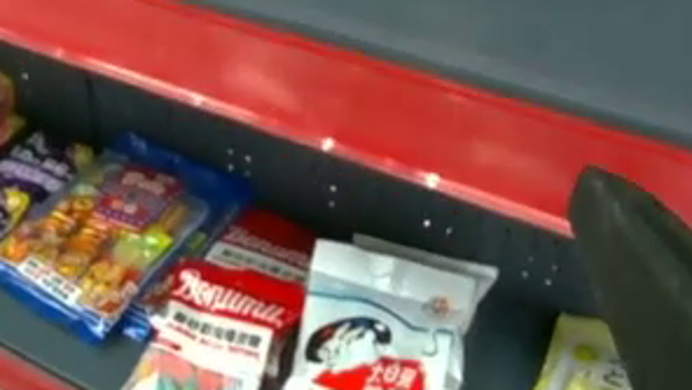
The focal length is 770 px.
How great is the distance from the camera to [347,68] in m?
0.31

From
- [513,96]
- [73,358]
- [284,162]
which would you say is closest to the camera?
[513,96]

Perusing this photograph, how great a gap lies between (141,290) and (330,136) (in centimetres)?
44.8

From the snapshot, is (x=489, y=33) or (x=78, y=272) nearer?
(x=489, y=33)

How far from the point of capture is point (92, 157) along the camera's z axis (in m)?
0.85

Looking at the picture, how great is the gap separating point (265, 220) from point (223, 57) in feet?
1.64

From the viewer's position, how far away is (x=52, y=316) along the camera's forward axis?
693mm

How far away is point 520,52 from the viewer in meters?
0.32

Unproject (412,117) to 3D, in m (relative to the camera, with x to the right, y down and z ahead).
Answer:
(0.025, -0.029, 0.308)

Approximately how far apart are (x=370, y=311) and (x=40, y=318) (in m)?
0.31

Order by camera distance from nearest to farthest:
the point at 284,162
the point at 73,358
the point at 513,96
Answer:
1. the point at 513,96
2. the point at 73,358
3. the point at 284,162

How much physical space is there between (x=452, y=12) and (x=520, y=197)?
88 mm

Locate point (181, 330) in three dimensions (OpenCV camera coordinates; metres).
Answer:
(-0.147, 0.122, 0.673)

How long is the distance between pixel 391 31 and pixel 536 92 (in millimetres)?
63

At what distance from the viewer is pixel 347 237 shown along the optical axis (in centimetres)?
83.0

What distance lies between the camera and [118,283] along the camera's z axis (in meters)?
0.71

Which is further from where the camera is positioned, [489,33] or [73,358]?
[73,358]

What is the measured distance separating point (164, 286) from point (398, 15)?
18.64 inches

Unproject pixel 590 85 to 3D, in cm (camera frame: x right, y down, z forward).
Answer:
(8.8, -4.0, 30.4)

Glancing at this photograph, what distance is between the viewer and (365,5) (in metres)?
0.34

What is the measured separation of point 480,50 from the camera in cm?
31.6

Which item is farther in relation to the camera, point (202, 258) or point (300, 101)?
point (202, 258)

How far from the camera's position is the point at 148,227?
758mm
